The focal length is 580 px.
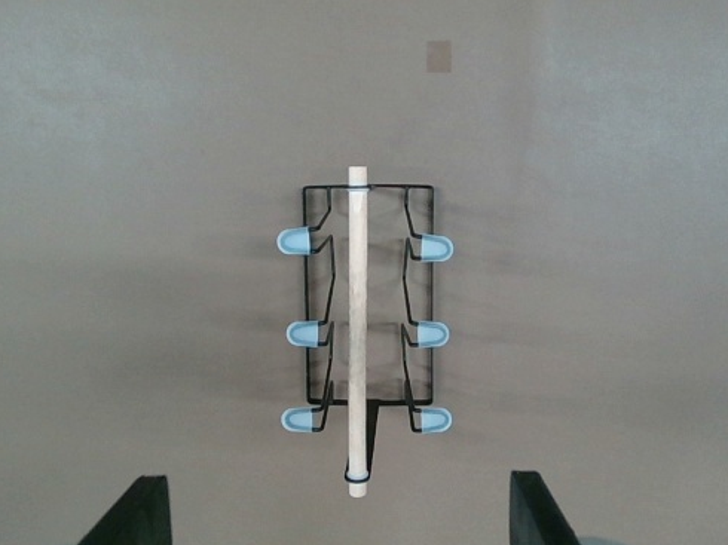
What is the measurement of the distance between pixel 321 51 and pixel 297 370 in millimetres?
326

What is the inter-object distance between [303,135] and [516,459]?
40.6cm

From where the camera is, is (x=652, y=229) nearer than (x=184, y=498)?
Yes

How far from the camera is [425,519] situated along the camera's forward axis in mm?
629

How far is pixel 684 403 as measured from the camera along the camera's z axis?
0.594 metres

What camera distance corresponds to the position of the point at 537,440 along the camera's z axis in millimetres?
609

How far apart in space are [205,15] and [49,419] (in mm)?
459

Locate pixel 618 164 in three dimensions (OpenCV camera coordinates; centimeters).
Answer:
(25.3, -10.8, 56.2)

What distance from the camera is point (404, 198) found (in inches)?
22.81

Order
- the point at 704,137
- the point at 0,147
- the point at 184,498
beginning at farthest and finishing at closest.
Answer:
1. the point at 184,498
2. the point at 0,147
3. the point at 704,137

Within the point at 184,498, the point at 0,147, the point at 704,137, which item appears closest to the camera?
the point at 704,137

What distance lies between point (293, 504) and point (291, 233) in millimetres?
347

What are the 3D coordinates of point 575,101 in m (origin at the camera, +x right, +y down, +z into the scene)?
(0.208, -0.168, 0.556)

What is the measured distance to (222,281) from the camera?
603mm

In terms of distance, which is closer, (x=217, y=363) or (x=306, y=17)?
(x=306, y=17)

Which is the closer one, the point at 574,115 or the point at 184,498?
the point at 574,115

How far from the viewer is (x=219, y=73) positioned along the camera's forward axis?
0.571m

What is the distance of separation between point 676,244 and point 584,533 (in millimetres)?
327

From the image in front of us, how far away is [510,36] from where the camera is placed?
1.805 ft

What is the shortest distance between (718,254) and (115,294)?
62.3cm

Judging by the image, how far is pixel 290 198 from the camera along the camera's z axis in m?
0.586

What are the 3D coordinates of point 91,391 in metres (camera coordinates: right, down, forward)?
(-0.294, 0.128, 0.627)

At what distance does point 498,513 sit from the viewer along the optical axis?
623 millimetres
